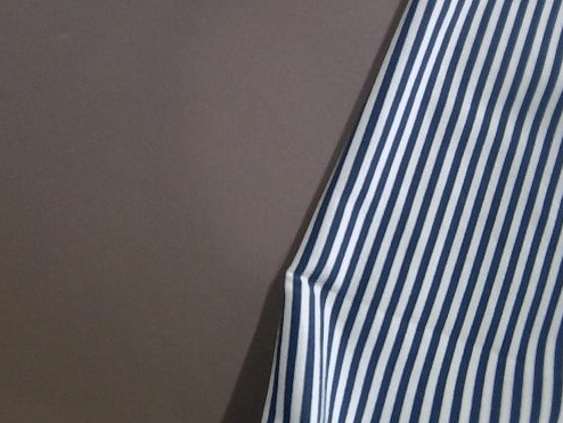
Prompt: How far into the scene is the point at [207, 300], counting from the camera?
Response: The depth is 0.193 metres.

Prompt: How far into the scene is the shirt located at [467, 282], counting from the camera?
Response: The depth is 0.201 metres.

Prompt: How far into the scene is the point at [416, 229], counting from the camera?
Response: The depth is 0.203 metres.

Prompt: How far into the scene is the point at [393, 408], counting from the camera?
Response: The depth is 0.191 metres.

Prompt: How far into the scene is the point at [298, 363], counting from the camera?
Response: The depth is 0.186 metres.

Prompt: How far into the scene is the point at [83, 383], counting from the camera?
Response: The depth is 0.185 metres.

